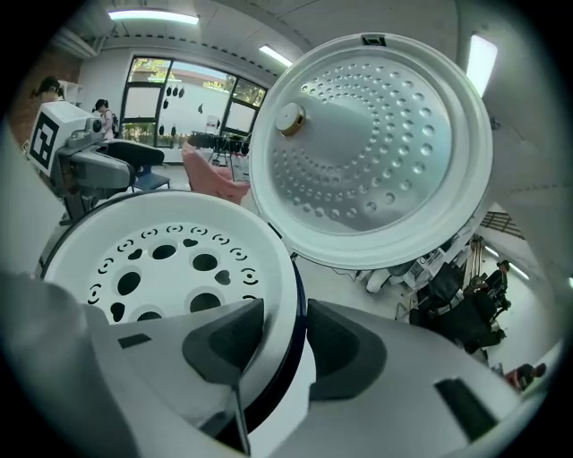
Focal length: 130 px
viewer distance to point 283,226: 6.3 in
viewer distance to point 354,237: 4.4 in
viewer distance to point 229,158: 107.2 in
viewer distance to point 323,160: 4.9 in
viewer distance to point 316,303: 3.8 in
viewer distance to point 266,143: 6.9 in
